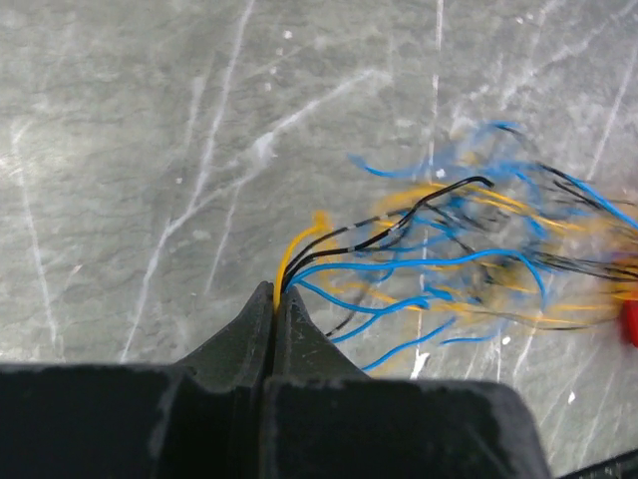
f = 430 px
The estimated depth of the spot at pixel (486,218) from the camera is 31 cm.
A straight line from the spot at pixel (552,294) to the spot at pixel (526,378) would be 7 cm long.
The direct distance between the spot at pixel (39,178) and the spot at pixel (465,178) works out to 25 cm.
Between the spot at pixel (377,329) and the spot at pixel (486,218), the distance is 11 cm.
